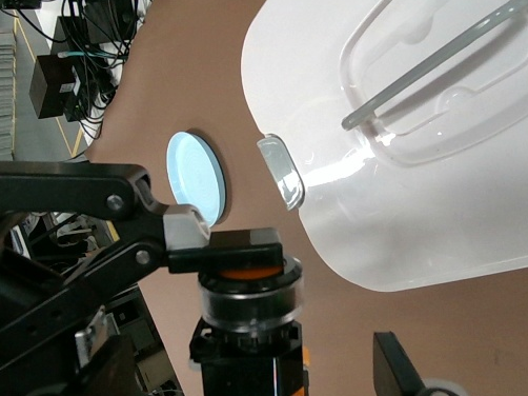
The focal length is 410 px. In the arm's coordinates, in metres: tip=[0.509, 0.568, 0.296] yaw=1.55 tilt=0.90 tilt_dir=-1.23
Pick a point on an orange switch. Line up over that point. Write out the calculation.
Orange switch: at (251, 301)
Going straight down, the gripper lands at: (439, 227)
Error right in the image ≈ -0.016 m
Error up in the image ≈ 0.004 m
Image right, in the arm's axes = (cos(yaw), sin(yaw)) = (cos(1.55), sin(1.55)) = (0.021, 1.000)
Image up, in the arm's axes = (-sin(yaw), cos(yaw)) = (-1.000, 0.021)
Move = error right · image right + error up · image up = -0.016 · (0.021, 1.000) + 0.004 · (-1.000, 0.021) = (-0.004, -0.016) m
Target = tip + move = (0.509, 0.568) + (-0.004, -0.016) = (0.505, 0.552) m
Distance to move = √((-0.004)² + (-0.016)²) = 0.016 m
Lined up to begin with (within 0.02 m)? 0.016 < 0.02, so yes
